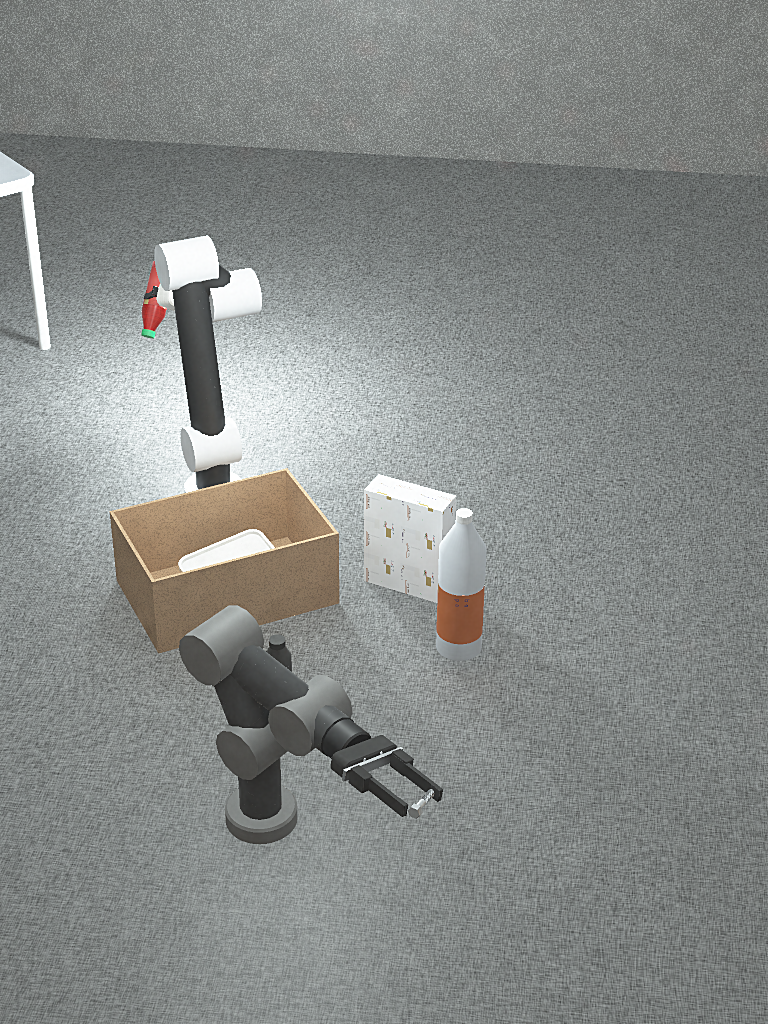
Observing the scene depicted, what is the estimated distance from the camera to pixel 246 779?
2.676m

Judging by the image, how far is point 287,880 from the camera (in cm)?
268.3

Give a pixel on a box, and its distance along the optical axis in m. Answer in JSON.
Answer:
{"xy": [405, 535], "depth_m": 3.250}

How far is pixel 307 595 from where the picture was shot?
10.675 ft

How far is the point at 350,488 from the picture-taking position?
3.649 metres

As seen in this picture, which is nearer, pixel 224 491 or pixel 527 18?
pixel 224 491

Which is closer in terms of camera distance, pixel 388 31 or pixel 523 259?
pixel 523 259

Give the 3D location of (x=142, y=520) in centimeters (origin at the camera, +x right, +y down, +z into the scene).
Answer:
(-48.3, 1.7, 330.3)

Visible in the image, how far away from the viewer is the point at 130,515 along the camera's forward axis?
3.284 metres

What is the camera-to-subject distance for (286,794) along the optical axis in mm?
2798

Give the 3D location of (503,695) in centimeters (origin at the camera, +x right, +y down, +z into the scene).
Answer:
(22.2, 34.1, 307.0)

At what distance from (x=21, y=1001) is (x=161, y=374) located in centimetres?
192.0

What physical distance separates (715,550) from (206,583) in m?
1.085

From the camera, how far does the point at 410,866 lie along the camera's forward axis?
2.710 m

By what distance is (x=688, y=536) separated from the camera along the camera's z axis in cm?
350.4

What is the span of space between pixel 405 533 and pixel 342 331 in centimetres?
114.5

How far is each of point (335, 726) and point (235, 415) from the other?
1465mm
